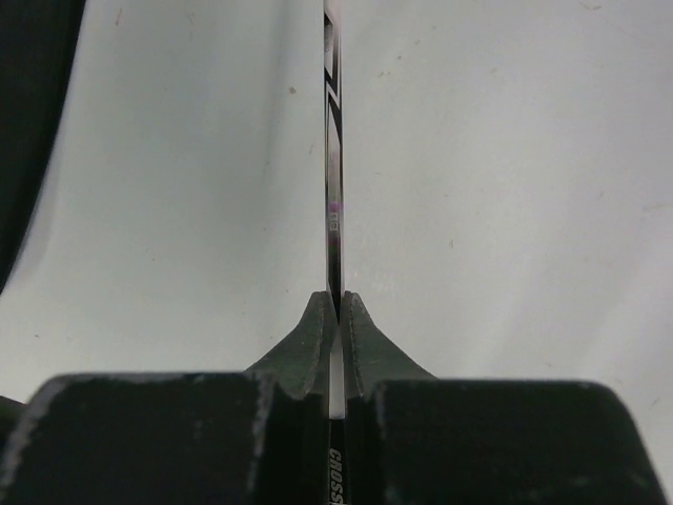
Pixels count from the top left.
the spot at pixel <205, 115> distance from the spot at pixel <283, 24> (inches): 2.8
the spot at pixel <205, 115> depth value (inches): 9.8
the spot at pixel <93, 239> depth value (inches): 9.8
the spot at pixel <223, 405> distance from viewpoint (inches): 1.3
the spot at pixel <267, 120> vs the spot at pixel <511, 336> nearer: spot at pixel <267, 120>
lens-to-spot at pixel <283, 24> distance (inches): 9.7
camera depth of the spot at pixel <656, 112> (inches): 11.4
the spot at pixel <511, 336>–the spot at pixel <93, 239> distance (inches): 11.4
